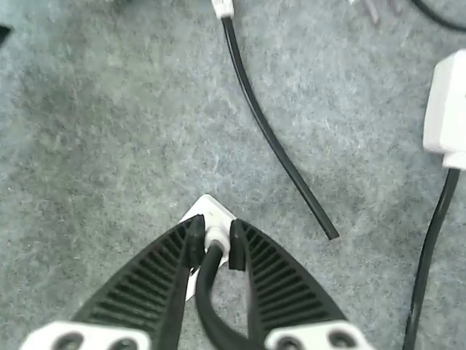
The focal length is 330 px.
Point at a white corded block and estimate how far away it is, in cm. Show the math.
Location: (445, 112)
Opposite edges: (444, 59), (444, 166)
Size in pixels = 166 − 59 = 107 px
Physical size ≈ 5.5 cm
Depth = focal length × physical size ÷ size in pixels = 330 × 5.5 ÷ 107 = 17.0 cm
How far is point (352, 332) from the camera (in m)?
0.076
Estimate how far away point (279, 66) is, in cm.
17.9
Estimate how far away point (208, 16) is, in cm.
17.8
